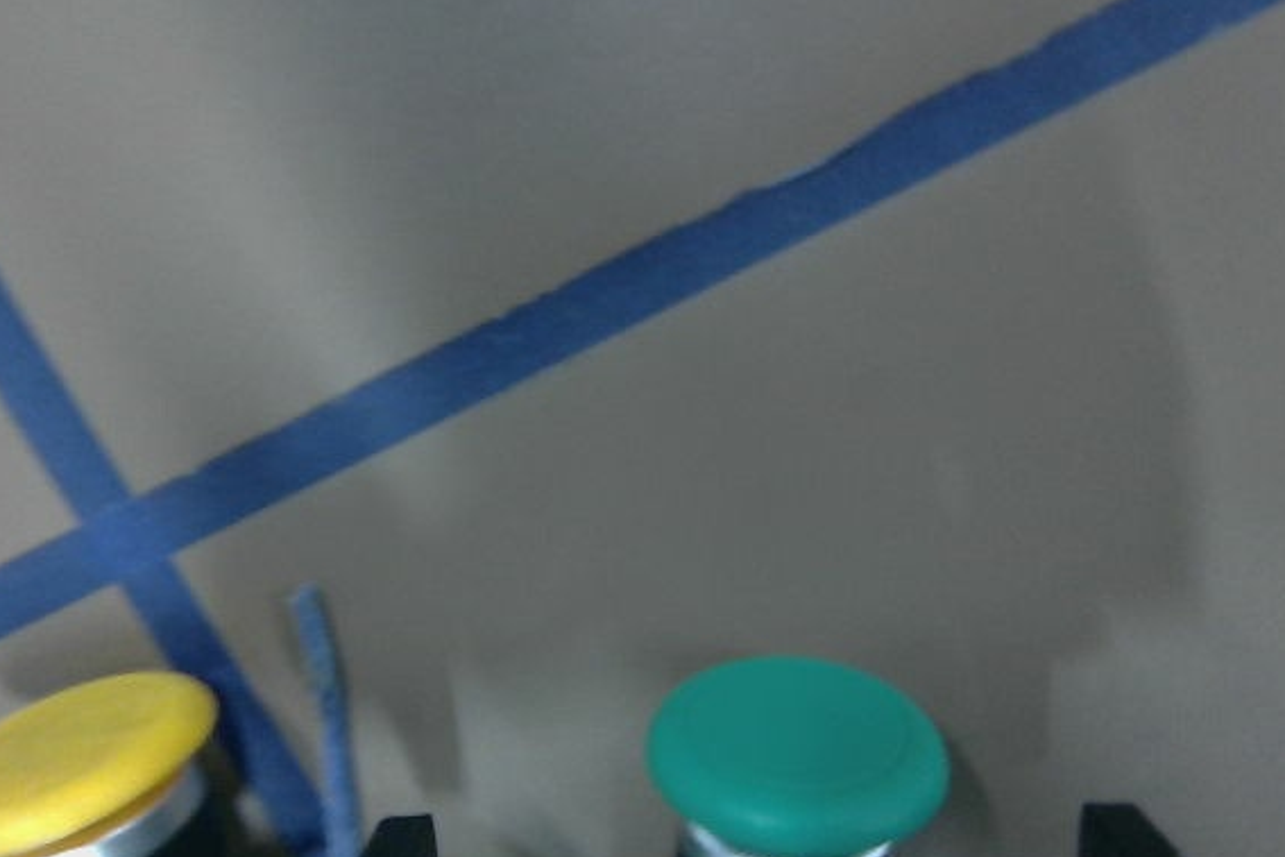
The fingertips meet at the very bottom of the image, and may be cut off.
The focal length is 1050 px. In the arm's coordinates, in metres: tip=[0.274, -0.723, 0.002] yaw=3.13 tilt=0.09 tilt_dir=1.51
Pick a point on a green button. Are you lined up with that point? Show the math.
Green button: at (810, 765)
Where the gripper would land: (749, 834)
Error right in the image: about 0.007 m
Error up in the image: about 0.022 m
Image right, in the arm's axes = (cos(yaw), sin(yaw)) = (cos(3.13), sin(3.13)) = (-1.000, 0.012)
Image up, in the arm's axes = (-sin(yaw), cos(yaw)) = (-0.012, -1.000)
Move = error right * image right + error up * image up = 0.007 * (-1.000, 0.012) + 0.022 * (-0.012, -1.000) = (-0.007, -0.022) m
New position = tip + move = (0.274, -0.723) + (-0.007, -0.022) = (0.267, -0.745) m
Distance to move = sqrt((-0.007)^2 + (-0.022)^2) = 0.023 m
Lined up (within 0.02 m)? 0.023 >= 0.02, so no
